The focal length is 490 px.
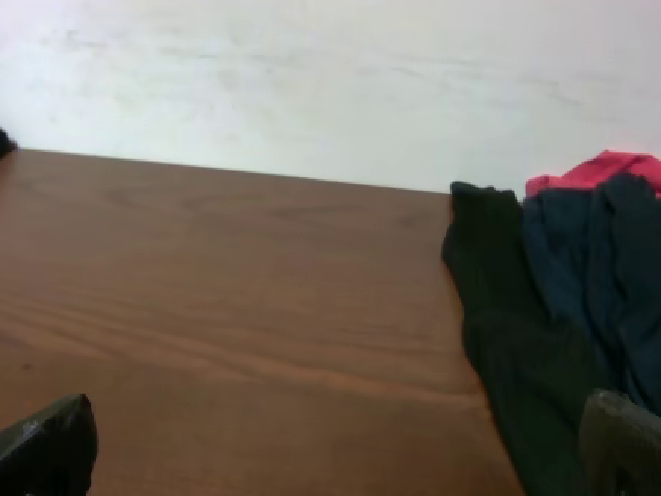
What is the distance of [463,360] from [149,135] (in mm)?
485

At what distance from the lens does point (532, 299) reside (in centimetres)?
39.6

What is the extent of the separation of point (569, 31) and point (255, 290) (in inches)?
15.95

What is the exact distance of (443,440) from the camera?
0.294 meters

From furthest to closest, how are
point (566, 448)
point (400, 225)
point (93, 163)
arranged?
point (93, 163)
point (400, 225)
point (566, 448)

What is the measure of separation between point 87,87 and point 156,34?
0.121m

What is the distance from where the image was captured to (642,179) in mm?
477

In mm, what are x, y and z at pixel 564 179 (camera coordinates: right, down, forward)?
(264, -77, 551)

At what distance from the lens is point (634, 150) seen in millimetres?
540

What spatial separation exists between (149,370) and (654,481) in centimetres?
31.5

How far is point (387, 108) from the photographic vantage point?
56.4cm

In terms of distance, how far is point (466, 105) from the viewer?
54.7cm

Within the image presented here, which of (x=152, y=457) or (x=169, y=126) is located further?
(x=169, y=126)

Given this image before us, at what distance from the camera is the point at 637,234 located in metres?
0.401

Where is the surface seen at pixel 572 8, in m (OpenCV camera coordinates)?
(0.240, -0.237, 0.483)

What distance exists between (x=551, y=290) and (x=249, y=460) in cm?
26.1

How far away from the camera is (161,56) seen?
0.580m

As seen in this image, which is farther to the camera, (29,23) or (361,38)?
(29,23)

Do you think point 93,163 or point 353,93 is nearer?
point 353,93

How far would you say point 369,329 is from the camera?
38.0 cm

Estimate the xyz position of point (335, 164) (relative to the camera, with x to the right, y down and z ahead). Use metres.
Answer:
(0.007, -0.103, 0.610)

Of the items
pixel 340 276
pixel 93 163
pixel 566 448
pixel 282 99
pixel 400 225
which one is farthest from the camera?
pixel 93 163

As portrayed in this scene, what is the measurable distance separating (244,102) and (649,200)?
17.32 inches
